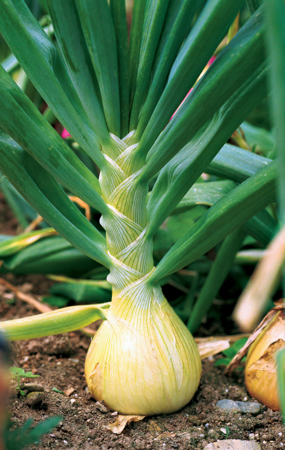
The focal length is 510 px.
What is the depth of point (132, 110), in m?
0.421
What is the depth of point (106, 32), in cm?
37.0
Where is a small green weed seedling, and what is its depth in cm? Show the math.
Position in the image: (21, 375)
Edges: (12, 367), (24, 394)
Size in the image = sqrt((24 - 12)**2 + (394 - 367)**2) = 30 px
Real size ~ 2.3 cm
Depth = focal length * real size / size in the image = 510 * 2.3 / 30 = 39.1 cm
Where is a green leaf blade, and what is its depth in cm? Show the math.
Position in the image: (220, 220)
Edges: (149, 280), (275, 173)
Size in the image = sqrt((275 - 149)**2 + (280 - 173)**2) = 165 px
Real size ~ 12.2 cm
Depth = focal length * real size / size in the image = 510 * 12.2 / 165 = 37.7 cm
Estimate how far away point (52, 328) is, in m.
0.399
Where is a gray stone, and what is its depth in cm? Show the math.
Position in the image: (238, 406)
Edges: (215, 404), (260, 408)
Size in the image = sqrt((260 - 215)**2 + (408 - 404)**2) = 45 px
Real size ~ 3.7 cm
Depth = focal length * real size / size in the image = 510 * 3.7 / 45 = 41.9 cm
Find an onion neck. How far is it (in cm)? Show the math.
Position in the image: (126, 224)
Edges: (119, 139), (133, 301)
Size in the image = sqrt((133 - 119)**2 + (301 - 139)**2) = 163 px
Real size ~ 13.2 cm
Depth = focal length * real size / size in the image = 510 * 13.2 / 163 = 41.3 cm
